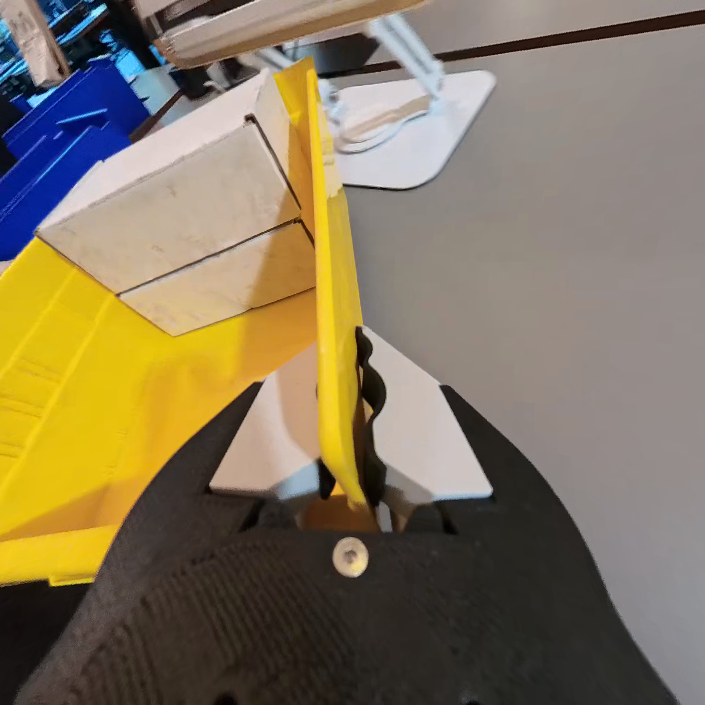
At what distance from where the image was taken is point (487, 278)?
209 millimetres

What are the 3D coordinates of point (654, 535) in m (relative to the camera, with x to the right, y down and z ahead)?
(0.130, 0.079, 0.128)

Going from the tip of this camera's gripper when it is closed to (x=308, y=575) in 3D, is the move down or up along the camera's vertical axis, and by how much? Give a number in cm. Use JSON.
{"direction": "down", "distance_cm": 5.0}

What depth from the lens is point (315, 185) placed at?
125mm

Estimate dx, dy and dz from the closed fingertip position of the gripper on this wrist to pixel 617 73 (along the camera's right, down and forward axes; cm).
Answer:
(21.9, -21.6, 9.2)

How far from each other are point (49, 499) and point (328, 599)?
0.209 meters

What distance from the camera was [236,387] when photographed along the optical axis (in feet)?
0.686

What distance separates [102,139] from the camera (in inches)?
16.84

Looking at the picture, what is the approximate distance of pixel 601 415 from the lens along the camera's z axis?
0.152 meters

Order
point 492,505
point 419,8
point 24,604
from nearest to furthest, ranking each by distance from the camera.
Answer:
1. point 492,505
2. point 24,604
3. point 419,8

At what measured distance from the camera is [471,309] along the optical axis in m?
0.204

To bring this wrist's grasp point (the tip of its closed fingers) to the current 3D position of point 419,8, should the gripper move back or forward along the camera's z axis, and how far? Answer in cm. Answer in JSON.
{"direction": "forward", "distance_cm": 27.5}

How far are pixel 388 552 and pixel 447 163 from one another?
0.317 m

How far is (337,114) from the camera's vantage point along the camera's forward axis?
0.368 meters

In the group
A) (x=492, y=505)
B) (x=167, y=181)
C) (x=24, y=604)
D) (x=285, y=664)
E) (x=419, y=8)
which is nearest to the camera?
(x=285, y=664)

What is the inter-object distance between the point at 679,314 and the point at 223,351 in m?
0.286

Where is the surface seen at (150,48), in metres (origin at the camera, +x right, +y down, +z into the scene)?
(-0.823, -1.239, 1.205)

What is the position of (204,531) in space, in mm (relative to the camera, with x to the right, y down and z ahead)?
(-28, 34, 57)

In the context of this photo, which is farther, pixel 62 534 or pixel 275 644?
pixel 62 534

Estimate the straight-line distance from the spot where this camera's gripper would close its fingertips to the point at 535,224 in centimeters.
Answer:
16.4

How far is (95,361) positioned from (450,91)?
41.1 centimetres

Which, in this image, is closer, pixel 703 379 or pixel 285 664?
pixel 285 664

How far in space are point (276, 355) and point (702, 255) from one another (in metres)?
0.264

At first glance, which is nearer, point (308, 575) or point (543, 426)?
point (308, 575)

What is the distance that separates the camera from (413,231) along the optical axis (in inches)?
9.96

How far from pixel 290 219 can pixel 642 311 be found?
0.212 metres

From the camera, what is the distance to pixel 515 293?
0.197 meters
